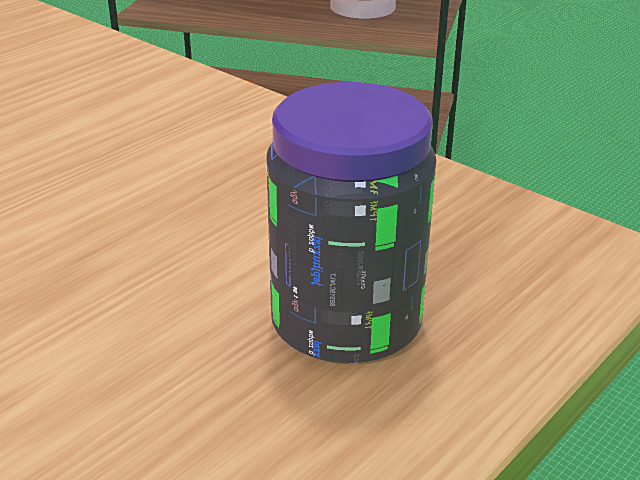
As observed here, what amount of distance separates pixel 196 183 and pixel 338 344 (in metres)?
0.188

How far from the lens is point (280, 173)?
0.371 meters

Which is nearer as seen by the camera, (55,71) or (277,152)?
(277,152)

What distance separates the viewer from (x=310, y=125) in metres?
0.366

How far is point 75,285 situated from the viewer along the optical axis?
0.461 meters

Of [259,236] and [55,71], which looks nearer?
[259,236]

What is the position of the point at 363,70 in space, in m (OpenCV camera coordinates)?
(0.110, -0.428, 2.286)

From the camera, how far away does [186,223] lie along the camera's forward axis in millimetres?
510

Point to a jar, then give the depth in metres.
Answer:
[349,219], 0.362 metres

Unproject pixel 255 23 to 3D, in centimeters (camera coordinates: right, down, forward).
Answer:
(-10.2, -34.2, 142.9)

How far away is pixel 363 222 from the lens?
14.30 inches

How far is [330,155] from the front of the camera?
0.351 m

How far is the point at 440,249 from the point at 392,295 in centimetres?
10.8

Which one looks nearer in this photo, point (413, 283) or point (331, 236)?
point (331, 236)

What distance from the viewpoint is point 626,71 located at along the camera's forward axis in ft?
7.517

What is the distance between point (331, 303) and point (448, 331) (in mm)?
74

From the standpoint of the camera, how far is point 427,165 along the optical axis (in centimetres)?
37.5

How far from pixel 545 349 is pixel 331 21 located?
1095 mm
